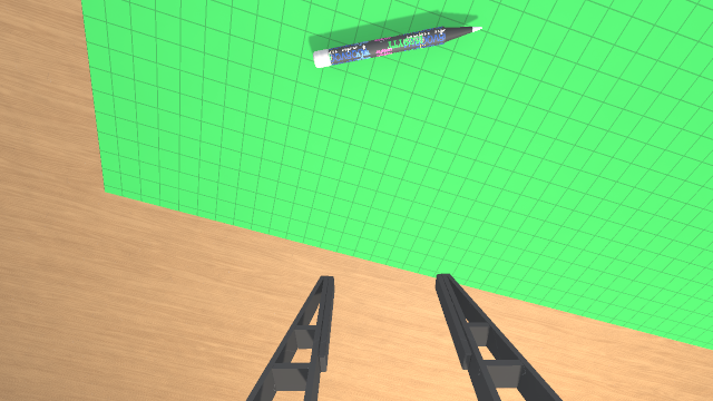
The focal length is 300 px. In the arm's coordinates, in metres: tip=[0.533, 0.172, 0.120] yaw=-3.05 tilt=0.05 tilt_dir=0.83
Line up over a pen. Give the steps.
Pen: pixel (389, 45)
Where the gripper would land: (378, 173)
Error right in the image ~ 0.007 m
Error up in the image ~ 0.096 m
Image right, in the arm's axes = (cos(yaw), sin(yaw)) = (cos(-3.05), sin(-3.05)) = (-0.996, -0.091)
Image up, in the arm's axes = (-sin(yaw), cos(yaw)) = (0.091, -0.996)
Move = error right * image right + error up * image up = 0.007 * (-0.996, -0.091) + 0.096 * (0.091, -0.996) = (0.002, -0.096) m
Target = tip + move = (0.533, 0.172) + (0.002, -0.096) = (0.535, 0.076) m
Distance to move = sqrt(0.002**2 + (-0.096)**2) = 0.096 m
Lined up already (within 0.02 m)? 0.096 >= 0.02, so no
